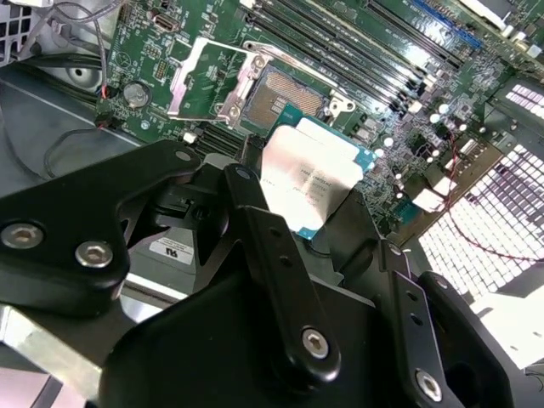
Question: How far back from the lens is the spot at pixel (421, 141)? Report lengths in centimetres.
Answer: 29.0

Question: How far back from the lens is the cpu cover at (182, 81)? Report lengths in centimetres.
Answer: 22.3

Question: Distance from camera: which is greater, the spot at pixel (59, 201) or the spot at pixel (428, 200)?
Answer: spot at pixel (428, 200)

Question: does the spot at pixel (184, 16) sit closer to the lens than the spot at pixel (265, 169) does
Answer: nope

